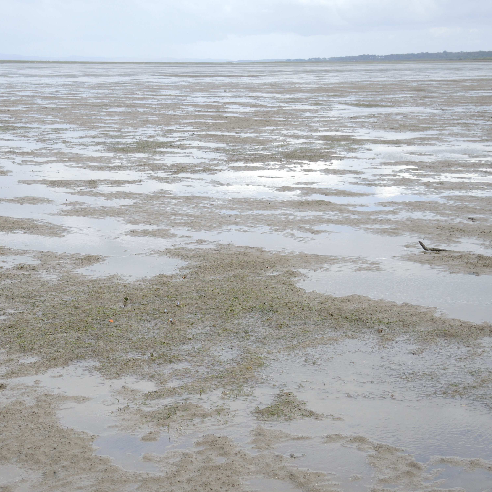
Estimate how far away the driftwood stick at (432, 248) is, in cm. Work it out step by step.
Opposite edges: (418, 241), (445, 250)
Actual span ≈ 24.0 cm
Span in the image = √((445 - 418)² + (250 - 241)²) = 28 px
Focal length ≈ 1100 px
Distance from the camera = focal length · actual span / span in the image = 1100 · 24.0 / 28 = 942.9 cm
